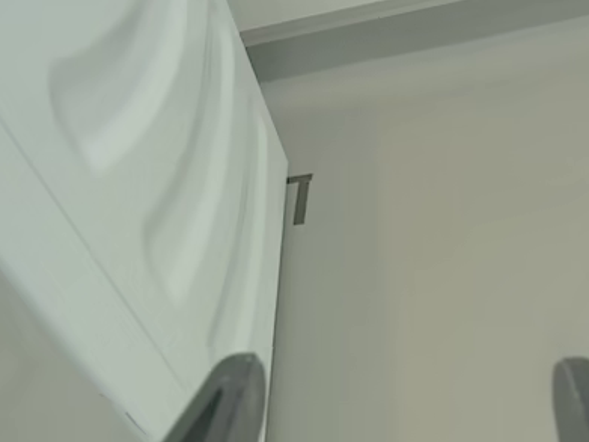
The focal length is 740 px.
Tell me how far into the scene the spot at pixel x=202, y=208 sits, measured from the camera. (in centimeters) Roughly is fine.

Measured from the camera, the spot at pixel x=202, y=208 is 54 cm away.

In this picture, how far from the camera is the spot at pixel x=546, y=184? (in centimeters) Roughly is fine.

The spot at pixel x=546, y=184 lies at roughly 72 cm from the camera.

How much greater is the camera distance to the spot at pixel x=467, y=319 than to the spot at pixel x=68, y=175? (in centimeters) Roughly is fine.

The depth of the spot at pixel x=467, y=319 exceeds that of the spot at pixel x=68, y=175 by 24 cm.

